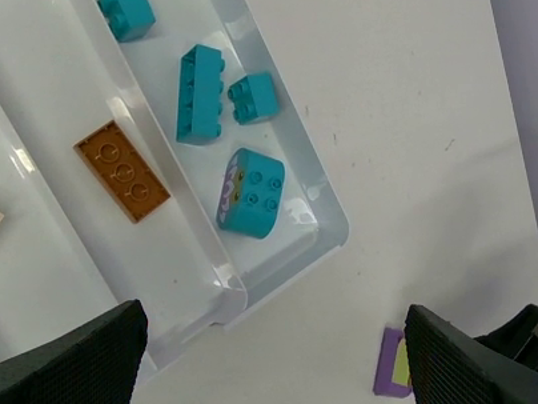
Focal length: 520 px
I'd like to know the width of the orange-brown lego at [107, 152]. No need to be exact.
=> About 3 cm.
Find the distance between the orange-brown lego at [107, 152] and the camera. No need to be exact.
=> Its depth is about 35 cm.
